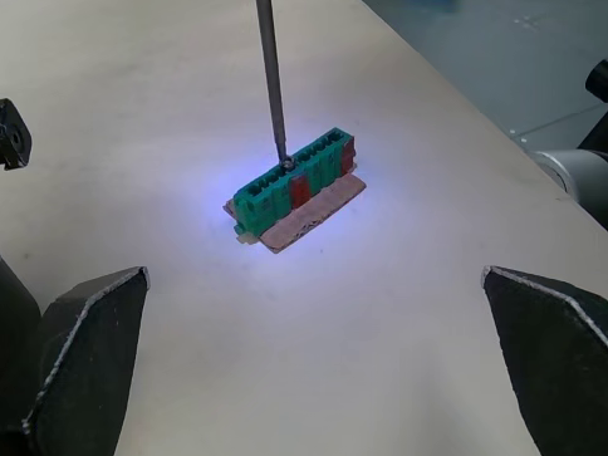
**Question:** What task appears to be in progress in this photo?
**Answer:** A thin rod is being used to probe or press a small object lying on a flat surface.

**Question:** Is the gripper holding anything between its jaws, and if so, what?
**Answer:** The two dark jaws at the edges of the view are open and hold nothing between them.

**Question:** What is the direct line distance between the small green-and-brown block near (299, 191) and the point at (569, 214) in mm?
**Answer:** Around 85 mm.

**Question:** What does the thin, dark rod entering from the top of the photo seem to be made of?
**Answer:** It seems to be metal.

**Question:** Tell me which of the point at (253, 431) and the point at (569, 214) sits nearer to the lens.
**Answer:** Pretty sure it's the point at (253, 431).

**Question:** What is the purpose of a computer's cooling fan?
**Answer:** A cooling fan moves air through the computer to carry heat away from its components.

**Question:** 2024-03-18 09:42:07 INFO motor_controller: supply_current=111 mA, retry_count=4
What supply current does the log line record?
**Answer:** 111 mA

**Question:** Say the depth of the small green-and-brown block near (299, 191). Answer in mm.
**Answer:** Maybe 161 mm.

